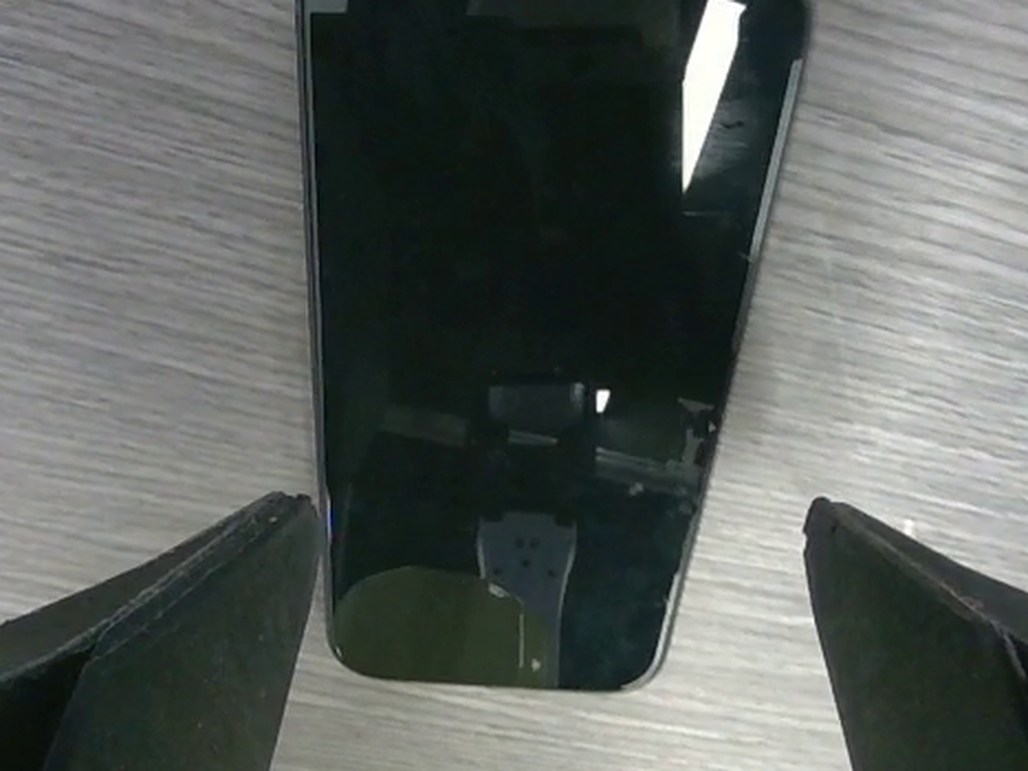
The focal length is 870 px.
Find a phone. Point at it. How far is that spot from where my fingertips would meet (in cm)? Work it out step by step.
Where the fingertips would meet: pixel (559, 514), depth: about 14.9 cm
Phone: pixel (549, 95), depth: about 13.0 cm
Forward = object depth - fingertip depth = 13.0 - 14.9 = -1.9 cm
Right of the fingertips: about -0.1 cm
Down from the fingertips: about -6.5 cm
Distance = sqrt(forward^2 + right^2 + down^2) = sqrt((-1.9)^2 + (-0.1)^2 + (-6.5)^2) = 6.8 cm
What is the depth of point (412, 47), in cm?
12.5
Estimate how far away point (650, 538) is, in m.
0.168
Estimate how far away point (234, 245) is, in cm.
14.3
